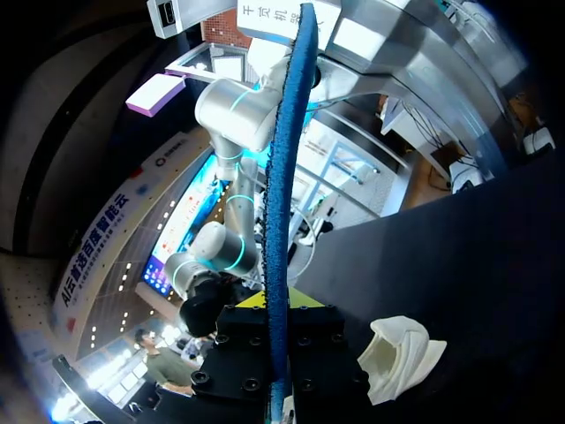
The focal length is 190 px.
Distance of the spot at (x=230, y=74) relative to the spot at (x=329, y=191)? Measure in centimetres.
Roughly 335.5 centimetres.
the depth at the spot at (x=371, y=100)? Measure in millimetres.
Roughly 1569 millimetres.
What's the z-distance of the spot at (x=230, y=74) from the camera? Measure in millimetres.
Roughly 2488 millimetres.
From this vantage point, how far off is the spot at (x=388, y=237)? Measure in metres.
Roughly 0.435 metres.
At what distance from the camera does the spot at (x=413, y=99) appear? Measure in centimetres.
Roughly 39.9 centimetres.
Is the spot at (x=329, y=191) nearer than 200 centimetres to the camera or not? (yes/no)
No.
